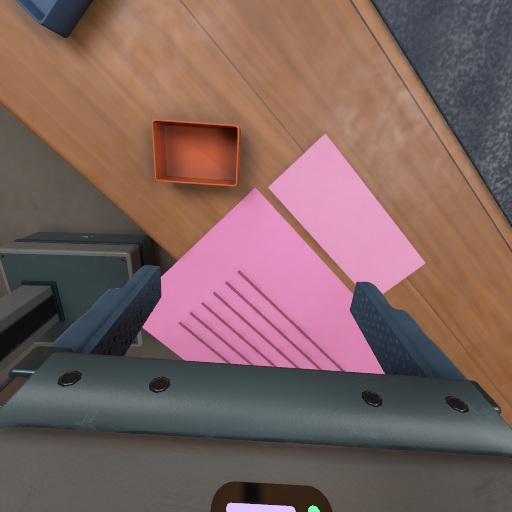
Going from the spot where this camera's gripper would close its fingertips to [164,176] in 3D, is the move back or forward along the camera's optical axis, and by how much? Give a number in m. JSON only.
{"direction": "forward", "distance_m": 0.316}

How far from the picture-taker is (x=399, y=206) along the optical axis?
0.513m

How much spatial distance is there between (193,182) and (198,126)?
0.320ft

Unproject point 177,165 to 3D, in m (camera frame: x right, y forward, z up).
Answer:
(-0.135, 0.483, 0.156)

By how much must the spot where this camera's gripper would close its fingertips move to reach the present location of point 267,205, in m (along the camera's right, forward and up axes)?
(0.020, 0.346, 0.111)

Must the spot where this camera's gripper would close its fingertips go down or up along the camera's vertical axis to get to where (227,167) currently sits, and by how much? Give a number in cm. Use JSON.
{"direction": "up", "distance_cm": 17.2}

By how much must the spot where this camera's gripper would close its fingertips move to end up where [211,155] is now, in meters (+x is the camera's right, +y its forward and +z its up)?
(-0.077, 0.315, 0.190)

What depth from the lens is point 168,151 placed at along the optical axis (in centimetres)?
47.5

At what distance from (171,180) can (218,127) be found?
0.117 metres

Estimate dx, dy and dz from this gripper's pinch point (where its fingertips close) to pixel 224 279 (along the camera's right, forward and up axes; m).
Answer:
(-0.064, 0.399, -0.028)

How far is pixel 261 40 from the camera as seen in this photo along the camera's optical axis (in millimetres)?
422

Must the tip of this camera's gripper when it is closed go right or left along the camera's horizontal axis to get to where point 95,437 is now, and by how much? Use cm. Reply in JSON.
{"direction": "left", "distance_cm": 3.1}

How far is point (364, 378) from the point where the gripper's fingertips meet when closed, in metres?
0.095

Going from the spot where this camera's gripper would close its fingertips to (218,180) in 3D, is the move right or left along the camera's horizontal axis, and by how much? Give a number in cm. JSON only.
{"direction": "left", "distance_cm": 6.6}

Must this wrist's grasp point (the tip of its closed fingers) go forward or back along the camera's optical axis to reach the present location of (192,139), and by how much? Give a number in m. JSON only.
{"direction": "forward", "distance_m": 0.306}

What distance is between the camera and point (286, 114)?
0.458m

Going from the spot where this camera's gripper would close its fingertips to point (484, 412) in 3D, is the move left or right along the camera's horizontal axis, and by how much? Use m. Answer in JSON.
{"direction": "right", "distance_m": 0.053}

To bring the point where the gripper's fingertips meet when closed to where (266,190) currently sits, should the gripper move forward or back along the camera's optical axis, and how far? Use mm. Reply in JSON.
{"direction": "forward", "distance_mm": 339}

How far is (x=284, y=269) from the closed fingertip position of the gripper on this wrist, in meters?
0.396

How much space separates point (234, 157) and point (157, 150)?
12.4 cm
